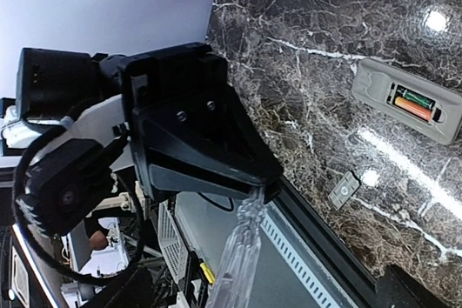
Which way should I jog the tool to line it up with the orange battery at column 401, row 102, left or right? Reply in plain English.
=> Right, I think.
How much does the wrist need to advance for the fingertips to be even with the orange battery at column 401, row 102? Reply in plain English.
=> I'd say 19.8 centimetres.
